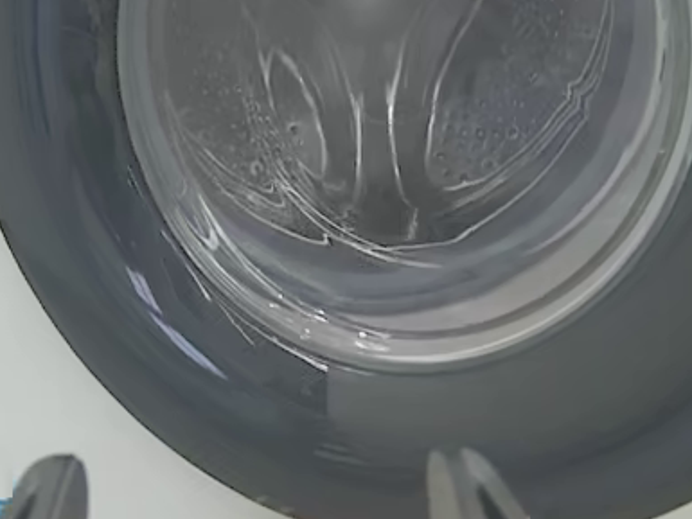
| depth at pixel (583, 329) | 538 mm. |
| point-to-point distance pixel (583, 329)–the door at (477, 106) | 155 mm. |
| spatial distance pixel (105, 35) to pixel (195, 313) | 180 mm. |
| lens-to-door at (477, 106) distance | 582 mm. |
